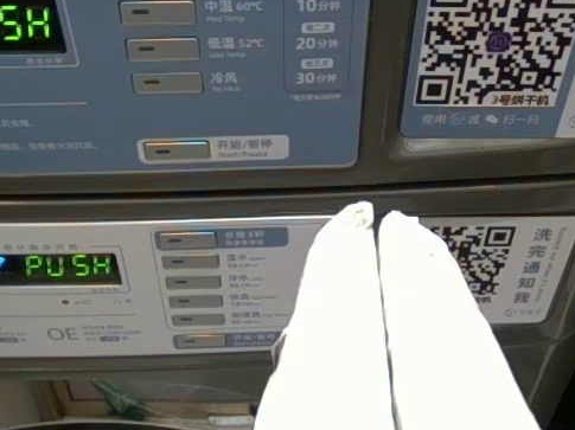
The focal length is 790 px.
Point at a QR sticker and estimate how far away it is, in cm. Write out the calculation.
Position in the image: (506, 11)
Edge pixels: (422, 36), (574, 39)
Apparent span = sqrt((574 - 422)^2 + (39 - 36)^2) = 152 px
True span ≈ 6.1 cm
Depth = focal length * true span / apparent span = 790 * 6.1 / 152 = 31.7 cm
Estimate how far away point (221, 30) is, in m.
0.29
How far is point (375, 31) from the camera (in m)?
0.30
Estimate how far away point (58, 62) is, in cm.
29.6
